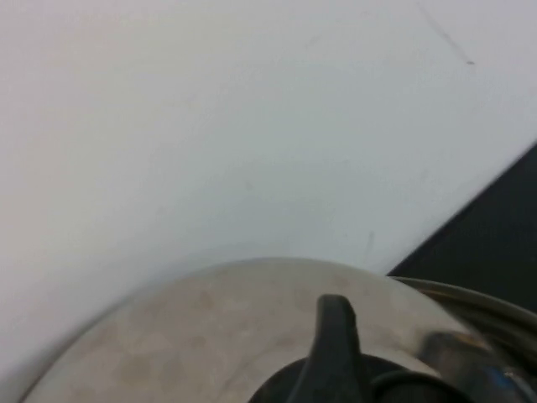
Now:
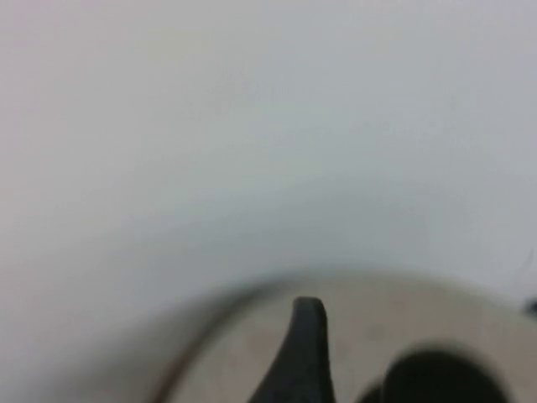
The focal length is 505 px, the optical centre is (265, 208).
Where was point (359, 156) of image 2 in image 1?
[113, 228]
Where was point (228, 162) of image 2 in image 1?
out of view
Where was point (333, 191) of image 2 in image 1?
[98, 277]
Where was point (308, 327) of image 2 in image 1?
on the gripper
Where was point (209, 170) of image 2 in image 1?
out of view
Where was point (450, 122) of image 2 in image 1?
[207, 155]
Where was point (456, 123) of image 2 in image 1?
[214, 154]
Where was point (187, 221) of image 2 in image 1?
out of view
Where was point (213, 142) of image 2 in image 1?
out of view
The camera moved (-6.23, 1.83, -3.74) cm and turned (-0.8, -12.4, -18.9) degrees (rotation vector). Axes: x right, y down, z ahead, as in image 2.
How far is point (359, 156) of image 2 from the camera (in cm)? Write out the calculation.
Match in image 1: (113, 228)
Lens distortion: small
Corrected for the turn = (113, 228) rotated by (0.8, 12.4, 18.9) degrees = (227, 190)
Parallax in x = 227 - 359 = -132 px
Pixels from centre = 227 - 265 = -38 px
Depth = (focal length * move right - pixels from centre * move ahead) / parallax = (505 * (-6.23) - (-38) * (-3.74)) / (-132) = (-3146.15 - 142.12) / (-132) = -3288.27 / (-132) = 24.9 cm
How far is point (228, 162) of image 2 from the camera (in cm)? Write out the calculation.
Match in image 1: out of view, so can't triangulate
Depth by eye ~ 23.3 cm
